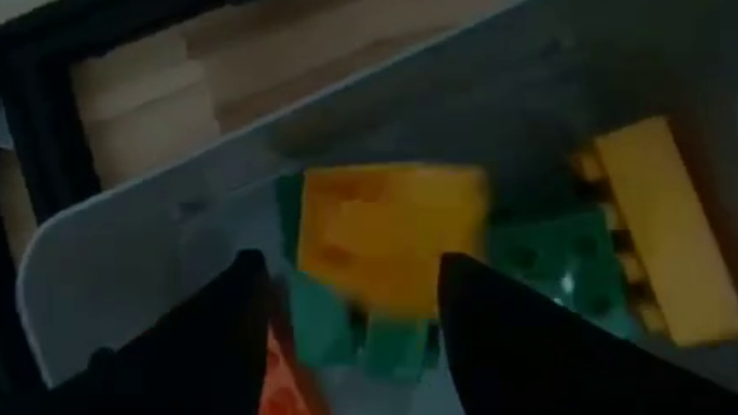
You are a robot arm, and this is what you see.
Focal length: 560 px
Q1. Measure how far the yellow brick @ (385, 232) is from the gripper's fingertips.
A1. 4.3 centimetres

